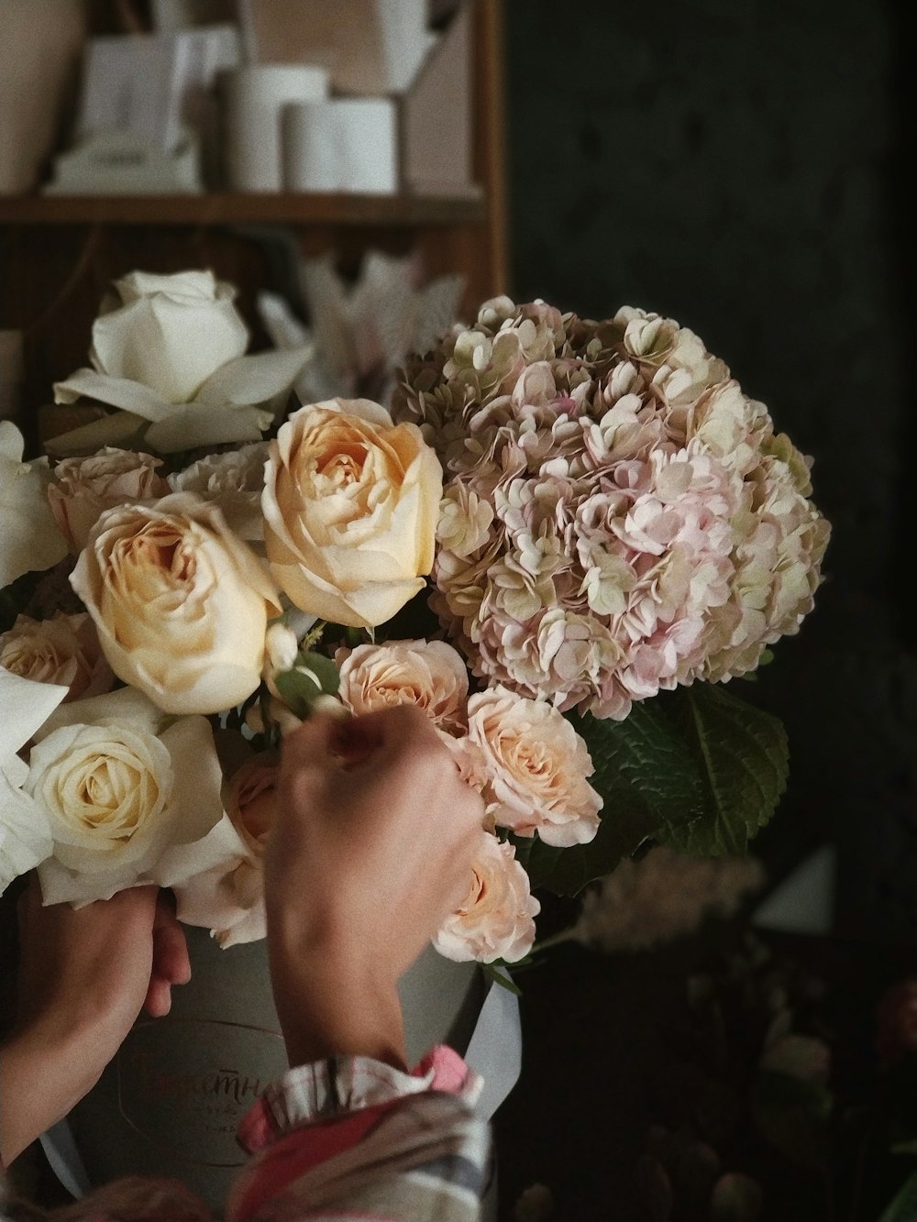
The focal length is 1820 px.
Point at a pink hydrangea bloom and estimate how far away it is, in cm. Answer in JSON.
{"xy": [609, 506], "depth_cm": 81.6}
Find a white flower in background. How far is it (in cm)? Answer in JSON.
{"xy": [176, 367], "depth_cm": 90.5}
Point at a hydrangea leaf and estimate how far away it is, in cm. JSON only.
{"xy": [670, 784], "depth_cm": 86.4}
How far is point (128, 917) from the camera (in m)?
0.822
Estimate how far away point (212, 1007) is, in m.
0.844
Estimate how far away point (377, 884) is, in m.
0.750
